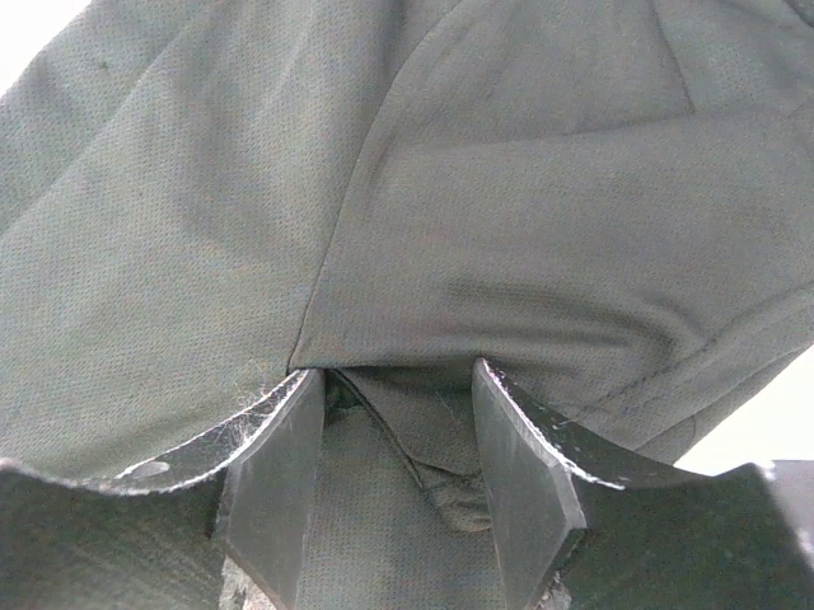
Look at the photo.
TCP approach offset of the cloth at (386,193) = 4.3cm
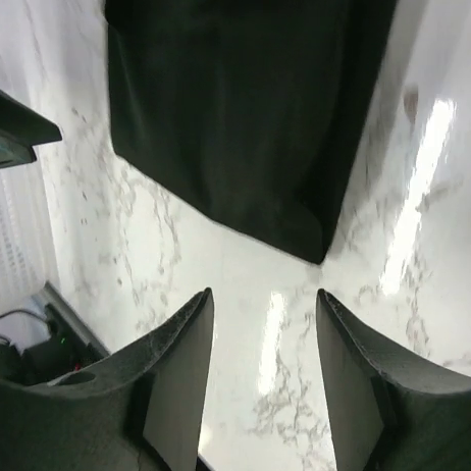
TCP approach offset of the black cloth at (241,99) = 12.1cm
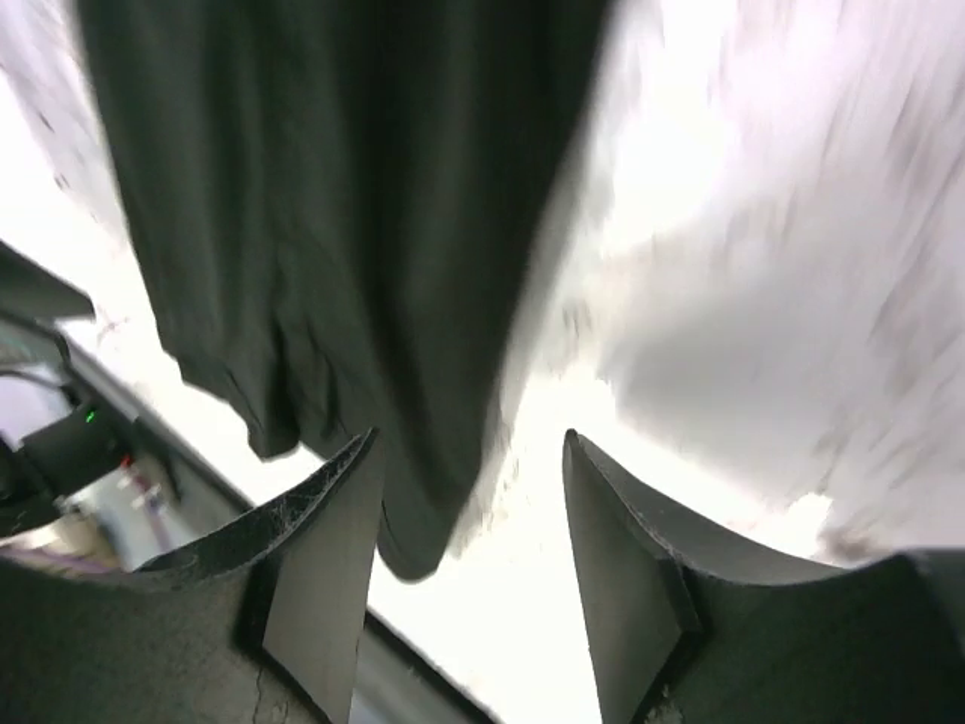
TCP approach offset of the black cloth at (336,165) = 6.4cm
